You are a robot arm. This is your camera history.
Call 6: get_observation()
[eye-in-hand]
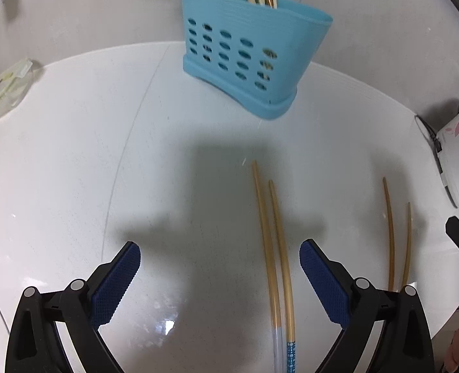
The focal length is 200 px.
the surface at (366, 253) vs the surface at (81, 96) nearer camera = surface at (366, 253)
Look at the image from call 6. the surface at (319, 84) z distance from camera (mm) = 273
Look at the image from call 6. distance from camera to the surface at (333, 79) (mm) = 289
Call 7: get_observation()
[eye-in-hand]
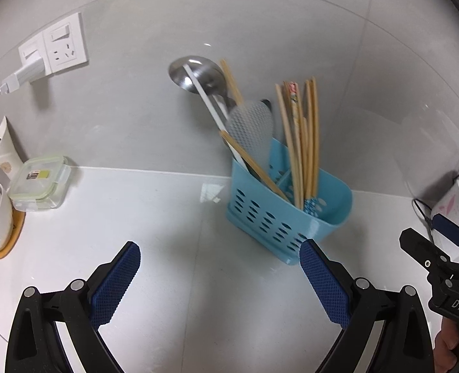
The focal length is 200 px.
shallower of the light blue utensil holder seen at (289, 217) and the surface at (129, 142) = light blue utensil holder seen at (289, 217)
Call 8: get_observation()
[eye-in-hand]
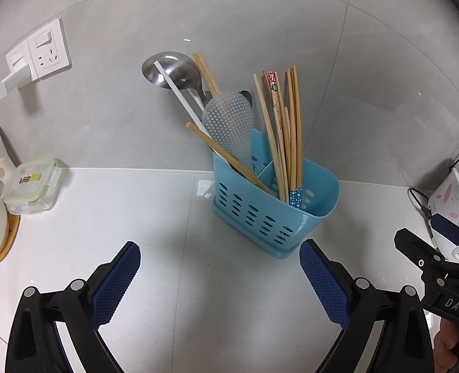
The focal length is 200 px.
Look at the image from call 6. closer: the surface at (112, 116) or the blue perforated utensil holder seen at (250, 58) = blue perforated utensil holder seen at (250, 58)
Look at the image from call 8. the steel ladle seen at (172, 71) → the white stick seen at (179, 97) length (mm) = 31
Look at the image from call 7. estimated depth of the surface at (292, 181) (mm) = 251
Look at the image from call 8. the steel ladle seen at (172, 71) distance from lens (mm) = 167
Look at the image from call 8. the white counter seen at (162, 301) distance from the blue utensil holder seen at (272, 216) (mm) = 193
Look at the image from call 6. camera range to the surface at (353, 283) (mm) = 66
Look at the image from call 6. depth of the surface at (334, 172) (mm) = 213
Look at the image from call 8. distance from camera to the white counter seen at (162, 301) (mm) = 238
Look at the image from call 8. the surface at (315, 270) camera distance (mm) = 88
